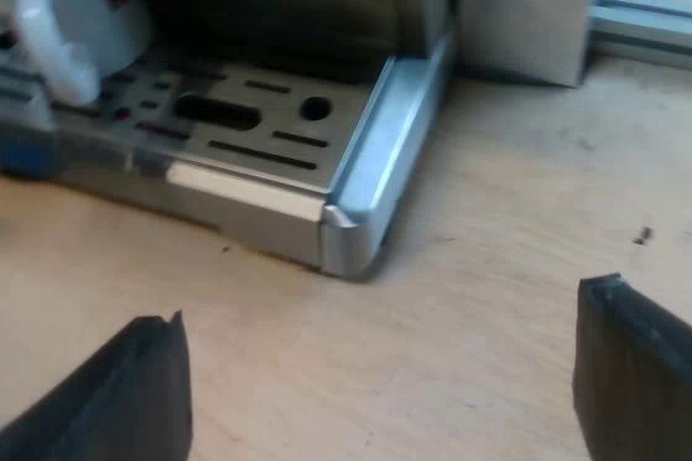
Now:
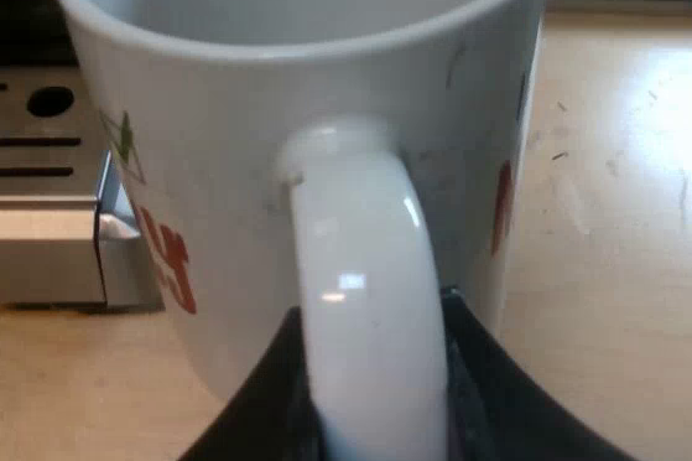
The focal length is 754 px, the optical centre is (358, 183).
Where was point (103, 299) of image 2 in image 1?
[319, 265]
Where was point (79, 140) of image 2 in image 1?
[327, 144]
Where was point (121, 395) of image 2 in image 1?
[318, 338]
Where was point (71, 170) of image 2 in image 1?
[316, 166]
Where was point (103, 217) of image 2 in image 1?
[328, 207]
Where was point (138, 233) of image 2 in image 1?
[352, 225]
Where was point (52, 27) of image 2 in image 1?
[332, 47]
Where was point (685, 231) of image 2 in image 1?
out of view
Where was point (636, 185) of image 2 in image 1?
out of view
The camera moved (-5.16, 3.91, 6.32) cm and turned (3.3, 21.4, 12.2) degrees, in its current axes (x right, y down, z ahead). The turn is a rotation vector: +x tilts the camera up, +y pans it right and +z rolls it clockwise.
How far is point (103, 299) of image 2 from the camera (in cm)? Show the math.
Same point in image 1: (319, 265)
Lens distortion: small
With the camera's turn undone = (319, 265) rotated by (-3.3, -21.4, -12.2) degrees = (43, 358)
Disparity in x = 43 - 103 = -60 px
Pixels from centre = 43 - 358 = -315 px
Depth = (focal length * move right - pixels from centre * move ahead) / disparity = (754 * (-5.16) - (-315) * 6.32) / (-60) = (-3890.64 - (-1990.8)) / (-60) = -1899.84 / (-60) = 31.7 cm
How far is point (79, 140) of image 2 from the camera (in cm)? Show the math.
Same point in image 1: (327, 144)
Lens distortion: small
With the camera's turn undone = (327, 144) rotated by (-3.3, -21.4, -12.2) degrees = (25, 226)
Disparity in y = 226 - 140 = 86 px
Pixels from centre = 226 - 183 = 43 px
Depth = (focal length * move down - pixels from centre * move ahead) / disparity = (754 * 3.91 - 43 * 6.32) / 86 = (2948.14 - 271.76) / 86 = 2676.38 / 86 = 31.1 cm
